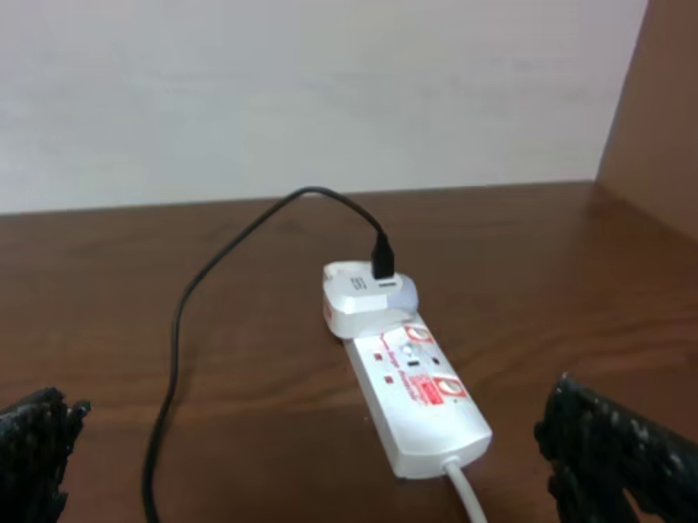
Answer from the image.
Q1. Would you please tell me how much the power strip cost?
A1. I'm sorry, but I can't tell the power strip's price from the photo.

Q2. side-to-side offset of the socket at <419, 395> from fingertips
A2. Right by 8.0cm

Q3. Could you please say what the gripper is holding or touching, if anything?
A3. Nothing at the moment.

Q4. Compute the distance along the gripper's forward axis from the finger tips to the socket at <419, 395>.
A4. 17.1cm

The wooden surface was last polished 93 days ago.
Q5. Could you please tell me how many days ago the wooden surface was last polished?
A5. The wooden surface was last polished 93 days ago.

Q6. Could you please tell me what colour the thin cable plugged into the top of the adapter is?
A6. The thin cable plugged into the adapter is black.

